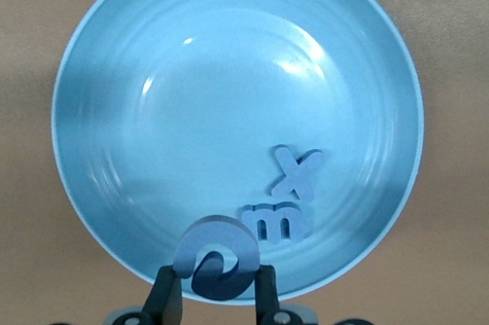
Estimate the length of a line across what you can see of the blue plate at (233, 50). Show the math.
Actual size ~ 19.6 cm
Edges: (55, 92), (422, 138)
Apparent size = sqrt((422 - 55)**2 + (138 - 92)**2) = 370 px
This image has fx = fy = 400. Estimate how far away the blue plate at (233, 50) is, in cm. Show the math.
Distance = focal length * actual size / apparent size = 400 * 19.6 / 370 = 21.2 cm
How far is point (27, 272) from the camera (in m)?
0.264
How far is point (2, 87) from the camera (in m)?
0.239
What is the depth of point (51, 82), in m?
0.237
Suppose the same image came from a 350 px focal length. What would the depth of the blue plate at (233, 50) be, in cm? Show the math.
Distance = focal length * actual size / apparent size = 350 * 19.6 / 370 = 18.5 cm
